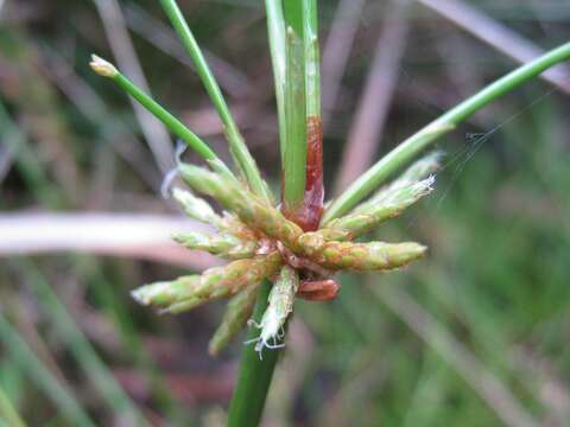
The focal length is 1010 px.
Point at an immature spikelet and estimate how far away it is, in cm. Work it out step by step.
Position in the image: (208, 284)
Edges: (140, 303), (280, 263)
Apparent size = √((280 - 140)² + (303 - 263)²) = 146 px
True size ≈ 1.2 cm
Depth = focal length × true size / apparent size = 1010 × 1.2 / 146 = 8.3 cm
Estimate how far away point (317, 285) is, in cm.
9.1
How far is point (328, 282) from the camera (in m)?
0.091
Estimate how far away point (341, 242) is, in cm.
8.8
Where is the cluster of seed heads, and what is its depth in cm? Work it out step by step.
Position in the image: (278, 250)
Edges: (133, 291), (430, 191)
Apparent size = √((430 - 133)² + (291 - 191)²) = 313 px
True size ≈ 2.7 cm
Depth = focal length × true size / apparent size = 1010 × 2.7 / 313 = 8.7 cm
